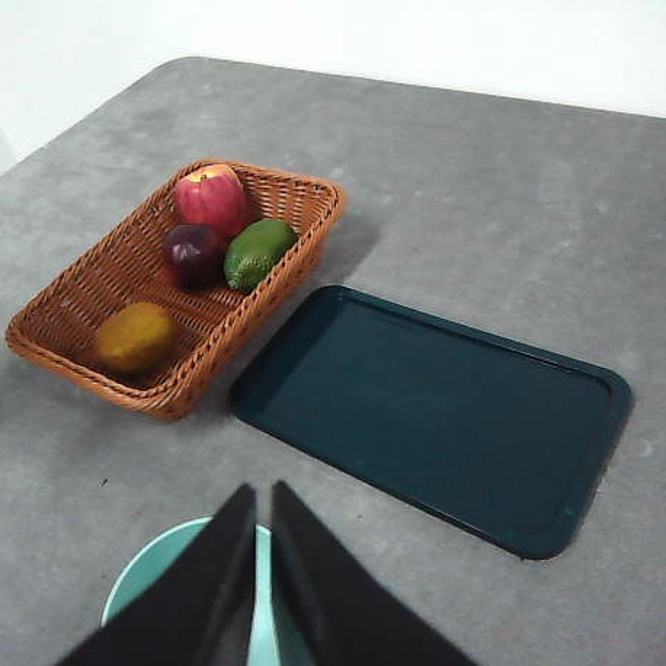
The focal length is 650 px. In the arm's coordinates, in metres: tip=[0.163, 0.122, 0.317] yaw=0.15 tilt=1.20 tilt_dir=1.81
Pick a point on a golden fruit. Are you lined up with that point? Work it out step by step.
Golden fruit: pixel (134, 338)
Where the gripper would land if it went straight down: below the picture
Offset right in the picture ≈ -0.159 m
Offset up in the picture ≈ 0.326 m
Picture right, in the arm's axes = (cos(yaw), sin(yaw)) = (cos(0.15), sin(0.15)) = (0.989, 0.149)
Picture up, in the arm's axes = (-sin(yaw), cos(yaw)) = (-0.149, 0.989)
Move = offset right * picture right + offset up * picture up = -0.159 * (0.989, 0.149) + 0.326 * (-0.149, 0.989) = (-0.206, 0.299) m
Target = tip + move = (0.163, 0.122) + (-0.206, 0.299) = (-0.043, 0.421) m
Length of the move = sqrt((-0.206)^2 + 0.299^2) = 0.363 m
Lined up (within 0.02 m)? 0.363 >= 0.02, so no
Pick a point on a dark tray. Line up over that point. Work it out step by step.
Dark tray: pixel (438, 416)
Where the gripper would land if it went straight down: below the picture
Offset right in the picture ≈ 0.068 m
Offset up in the picture ≈ 0.249 m
Picture right, in the arm's axes = (cos(yaw), sin(yaw)) = (cos(0.15), sin(0.15)) = (0.989, 0.149)
Picture up, in the arm's axes = (-sin(yaw), cos(yaw)) = (-0.149, 0.989)
Move = offset right * picture right + offset up * picture up = 0.068 * (0.989, 0.149) + 0.249 * (-0.149, 0.989) = (0.030, 0.256) m
Target = tip + move = (0.163, 0.122) + (0.030, 0.256) = (0.193, 0.378) m
Length of the move = sqrt(0.030^2 + 0.256^2) = 0.258 m
Already lined up (within 0.02 m)? 0.258 >= 0.02, so no
